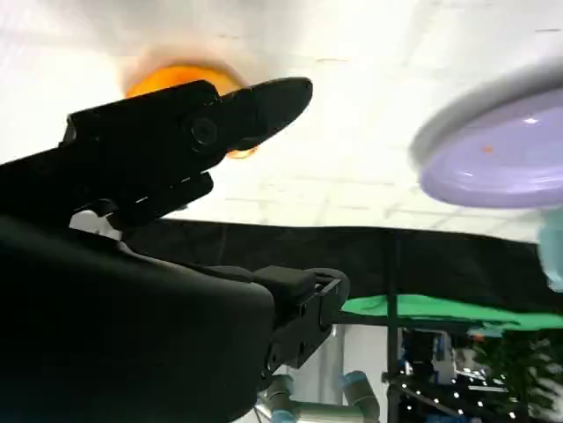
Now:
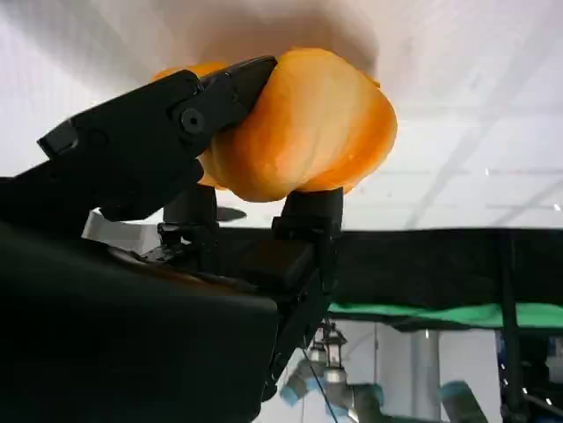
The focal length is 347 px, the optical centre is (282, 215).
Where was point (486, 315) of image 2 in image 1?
[375, 305]
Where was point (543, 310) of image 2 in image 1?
[416, 299]
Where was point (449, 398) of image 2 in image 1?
[350, 385]
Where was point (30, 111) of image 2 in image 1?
[36, 108]
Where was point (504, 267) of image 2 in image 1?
[390, 265]
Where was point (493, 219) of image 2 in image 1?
[374, 220]
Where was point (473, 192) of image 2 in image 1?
[358, 197]
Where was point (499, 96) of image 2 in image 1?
[362, 135]
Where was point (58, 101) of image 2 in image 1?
[66, 104]
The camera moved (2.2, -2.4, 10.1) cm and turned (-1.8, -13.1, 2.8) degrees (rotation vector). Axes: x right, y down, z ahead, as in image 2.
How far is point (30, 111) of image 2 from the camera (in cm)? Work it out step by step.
In image 1: (36, 108)
Lens distortion: small
With the camera's turn undone = (36, 108) rotated by (1.8, 13.1, -2.8) degrees = (134, 119)
Shift in x = 134 - 30 = 104 px
Pixels from centre = 134 - 282 = -148 px
Depth = (focal length * move right - pixels from centre * move ahead) / shift = (347 * 2.2 - (-148) * 10.1) / 104 = (763.4 - (-1494.8)) / 104 = 2258.2 / 104 = 21.7 cm
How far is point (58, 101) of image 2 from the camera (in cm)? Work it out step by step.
In image 1: (66, 104)
Lens distortion: small
With the camera's turn undone = (66, 104) rotated by (1.8, 13.1, -2.8) degrees = (158, 112)
Shift in x = 158 - 58 = 100 px
Pixels from centre = 158 - 282 = -124 px
Depth = (focal length * move right - pixels from centre * move ahead) / shift = (347 * 2.2 - (-124) * 10.1) / 100 = (763.4 - (-1252.4)) / 100 = 2015.8 / 100 = 20.2 cm
